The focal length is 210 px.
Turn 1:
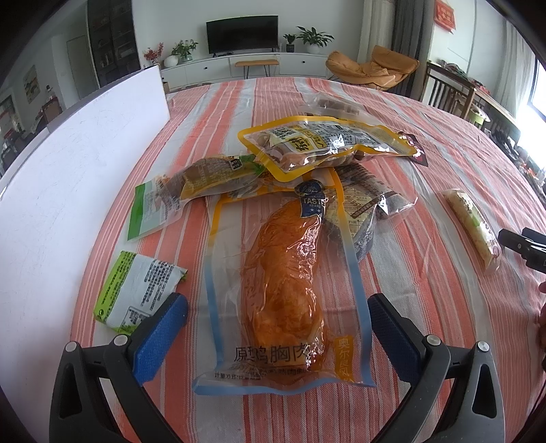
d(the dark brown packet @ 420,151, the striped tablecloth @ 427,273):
175 millimetres
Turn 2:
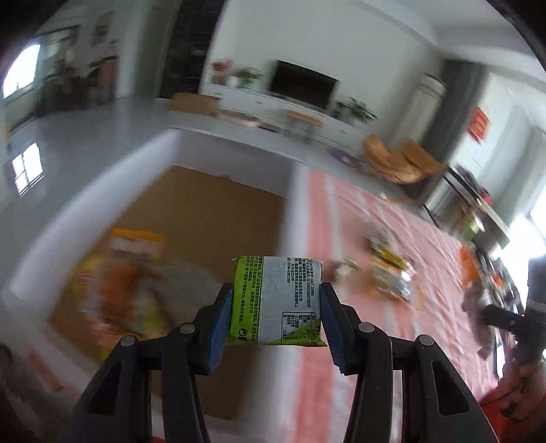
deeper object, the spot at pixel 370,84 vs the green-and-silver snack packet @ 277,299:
the spot at pixel 370,84
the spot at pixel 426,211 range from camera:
2193 millimetres
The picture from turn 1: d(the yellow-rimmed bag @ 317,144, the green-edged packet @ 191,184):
94 millimetres
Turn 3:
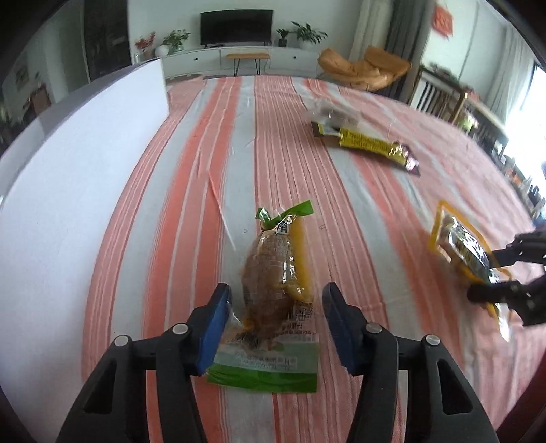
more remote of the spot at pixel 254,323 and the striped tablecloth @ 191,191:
the striped tablecloth @ 191,191
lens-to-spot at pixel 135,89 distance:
150 millimetres
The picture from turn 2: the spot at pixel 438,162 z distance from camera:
1699 millimetres
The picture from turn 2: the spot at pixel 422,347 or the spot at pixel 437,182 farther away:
the spot at pixel 437,182
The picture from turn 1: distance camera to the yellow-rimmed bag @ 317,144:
137 millimetres
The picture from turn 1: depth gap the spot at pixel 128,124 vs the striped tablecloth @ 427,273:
49 millimetres
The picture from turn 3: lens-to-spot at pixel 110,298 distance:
112 millimetres
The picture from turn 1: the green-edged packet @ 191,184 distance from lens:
140 millimetres
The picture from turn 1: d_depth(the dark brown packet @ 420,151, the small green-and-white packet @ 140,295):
105 millimetres
